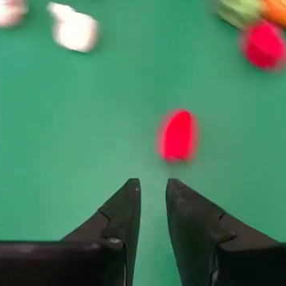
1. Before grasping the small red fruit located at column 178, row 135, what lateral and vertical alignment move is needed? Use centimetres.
right 2.2, up 0.2
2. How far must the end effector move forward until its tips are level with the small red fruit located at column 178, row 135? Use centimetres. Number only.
7.1
